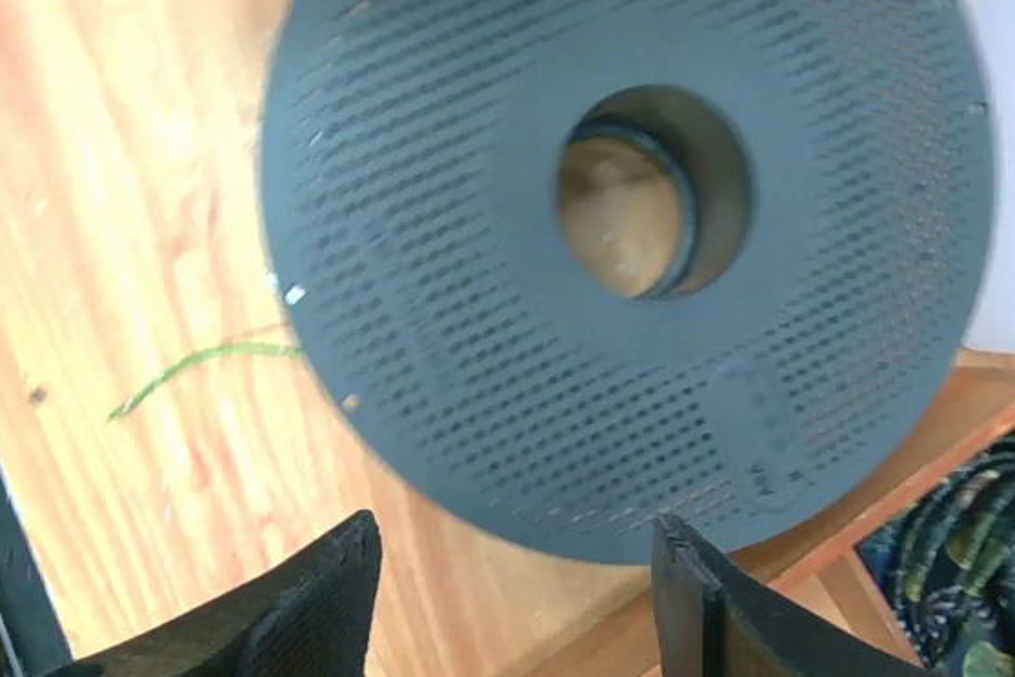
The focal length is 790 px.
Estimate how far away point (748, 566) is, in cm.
26.0
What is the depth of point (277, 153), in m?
0.186
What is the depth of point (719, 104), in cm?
20.3
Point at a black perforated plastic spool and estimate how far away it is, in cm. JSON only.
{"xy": [581, 408], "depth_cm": 20.8}
